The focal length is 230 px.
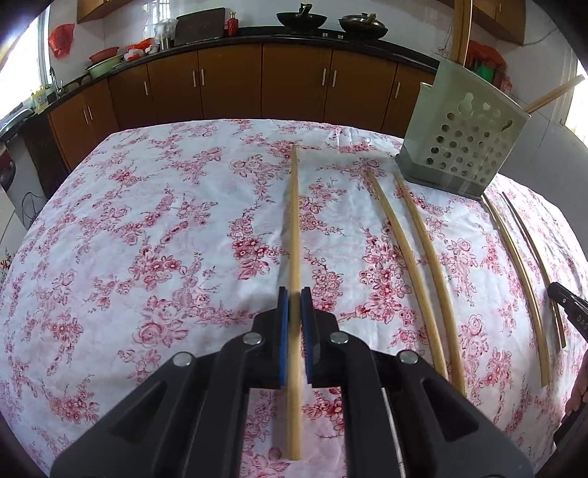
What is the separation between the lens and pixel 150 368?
93mm

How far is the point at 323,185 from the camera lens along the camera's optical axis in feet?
0.651

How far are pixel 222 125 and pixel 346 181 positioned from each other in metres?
0.195

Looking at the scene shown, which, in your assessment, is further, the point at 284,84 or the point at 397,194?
the point at 284,84

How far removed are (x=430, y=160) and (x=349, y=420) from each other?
0.243m

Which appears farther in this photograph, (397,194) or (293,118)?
(293,118)

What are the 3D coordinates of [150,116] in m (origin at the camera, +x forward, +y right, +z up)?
(1.150, -0.972, 0.848)

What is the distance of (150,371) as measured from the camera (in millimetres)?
91

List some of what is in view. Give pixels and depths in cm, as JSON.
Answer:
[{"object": "pale green perforated holder", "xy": [463, 143], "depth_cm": 16.9}, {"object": "bamboo chopstick", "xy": [294, 220], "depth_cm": 16.8}]

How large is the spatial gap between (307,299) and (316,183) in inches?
4.83

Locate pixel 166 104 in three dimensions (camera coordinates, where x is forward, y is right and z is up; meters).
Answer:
(1.100, -0.816, 0.877)

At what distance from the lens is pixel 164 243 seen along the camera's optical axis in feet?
0.483

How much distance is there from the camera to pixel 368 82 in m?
0.997

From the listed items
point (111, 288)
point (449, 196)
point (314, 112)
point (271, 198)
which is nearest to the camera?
point (111, 288)

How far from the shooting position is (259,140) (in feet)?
0.809

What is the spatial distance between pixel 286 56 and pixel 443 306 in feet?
4.268

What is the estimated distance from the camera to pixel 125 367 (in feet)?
0.291

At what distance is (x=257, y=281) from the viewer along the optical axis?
13.5 cm
